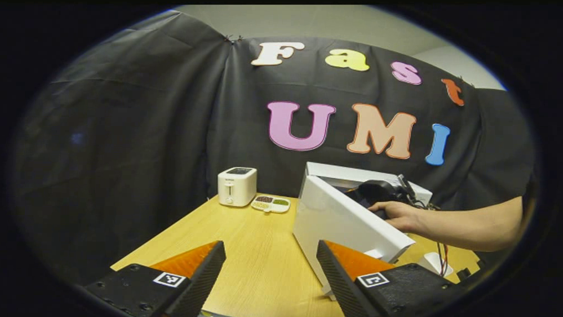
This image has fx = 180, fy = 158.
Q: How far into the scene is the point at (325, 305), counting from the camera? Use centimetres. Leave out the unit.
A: 22.9
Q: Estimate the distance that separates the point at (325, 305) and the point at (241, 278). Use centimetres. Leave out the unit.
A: 19.7
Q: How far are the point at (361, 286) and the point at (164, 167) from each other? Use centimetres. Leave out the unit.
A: 80.1
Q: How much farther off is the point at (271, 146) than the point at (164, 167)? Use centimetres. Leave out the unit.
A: 19.4
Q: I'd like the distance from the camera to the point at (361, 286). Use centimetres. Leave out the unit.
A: 6.0
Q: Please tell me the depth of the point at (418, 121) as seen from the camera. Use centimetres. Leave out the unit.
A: 70.2
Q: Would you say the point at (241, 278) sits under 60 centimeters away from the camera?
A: Yep
